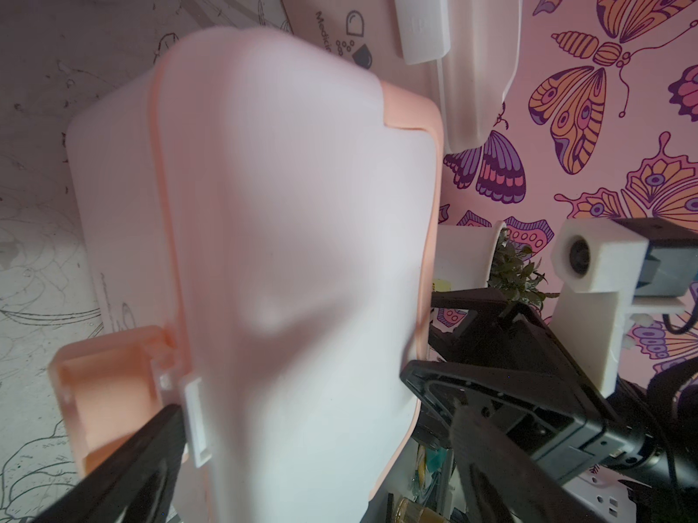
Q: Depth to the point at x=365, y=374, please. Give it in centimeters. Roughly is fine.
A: 14 cm
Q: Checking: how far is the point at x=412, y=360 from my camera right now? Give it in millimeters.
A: 176 mm
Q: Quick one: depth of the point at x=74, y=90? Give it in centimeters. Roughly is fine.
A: 14 cm
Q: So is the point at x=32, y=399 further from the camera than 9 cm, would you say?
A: yes
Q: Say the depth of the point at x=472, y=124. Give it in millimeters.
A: 240 mm
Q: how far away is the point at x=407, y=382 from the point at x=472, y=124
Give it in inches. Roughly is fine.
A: 7 in
